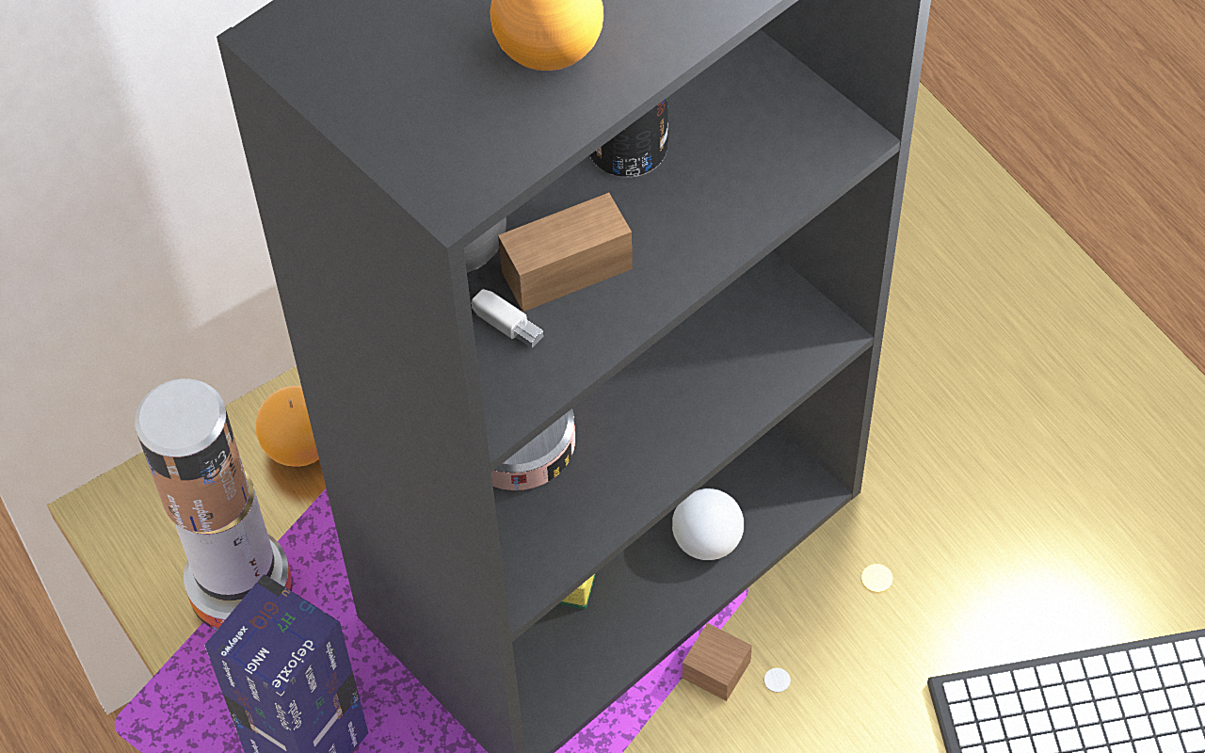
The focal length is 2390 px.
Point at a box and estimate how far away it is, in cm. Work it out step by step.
Location: (286, 675)
Endpoints: (221, 686), (347, 653)
Apparent size = sqrt((347 - 221)^2 + (686 - 653)^2) = 130 px
Real size ≈ 9.7 cm
Depth = focal length * real size / apparent size = 2390 * 9.7 / 130 = 178.3 cm
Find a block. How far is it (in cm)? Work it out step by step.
Location: (566, 251)
Endpoints: (503, 276), (628, 227)
Apparent size = sqrt((628 - 503)^2 + (276 - 227)^2) = 134 px
Real size ≈ 8.5 cm
Depth = focal length * real size / apparent size = 2390 * 8.5 / 134 = 151.6 cm
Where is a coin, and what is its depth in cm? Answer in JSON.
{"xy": [876, 578], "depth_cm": 195.6}
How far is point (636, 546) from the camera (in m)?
1.967
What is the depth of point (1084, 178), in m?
3.198
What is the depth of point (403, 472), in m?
1.579
